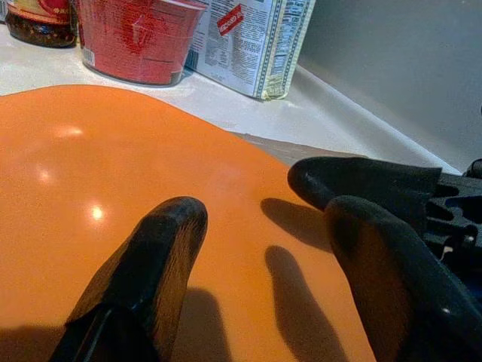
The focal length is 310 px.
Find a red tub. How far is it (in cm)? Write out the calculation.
Location: (135, 38)
Endpoints: (80, 42), (190, 42)
Apparent size = 190 - 80 = 110 px
True size ~ 10.7 cm
Depth = focal length * true size / apparent size = 310 * 10.7 / 110 = 30.2 cm
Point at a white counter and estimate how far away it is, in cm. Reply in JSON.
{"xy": [331, 121], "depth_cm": 37.0}
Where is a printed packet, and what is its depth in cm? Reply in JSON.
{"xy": [252, 45], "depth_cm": 33.8}
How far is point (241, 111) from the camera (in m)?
0.333
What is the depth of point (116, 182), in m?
0.154
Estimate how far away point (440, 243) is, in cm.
12.2
